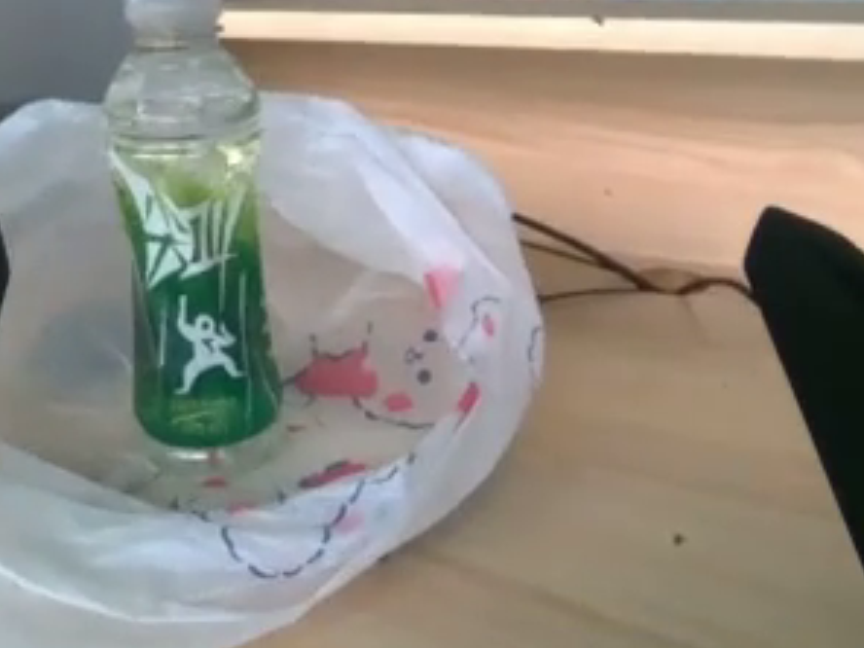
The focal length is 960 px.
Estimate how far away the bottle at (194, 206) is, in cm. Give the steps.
Real size: about 6.1 cm
Opposite edges: (119, 212), (259, 201)
Apparent size = sqrt((259 - 119)^2 + (212 - 201)^2) = 140 px
Depth = focal length * real size / apparent size = 960 * 6.1 / 140 = 41.8 cm
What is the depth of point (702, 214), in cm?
66.8
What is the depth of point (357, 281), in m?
0.553
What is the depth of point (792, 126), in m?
0.622
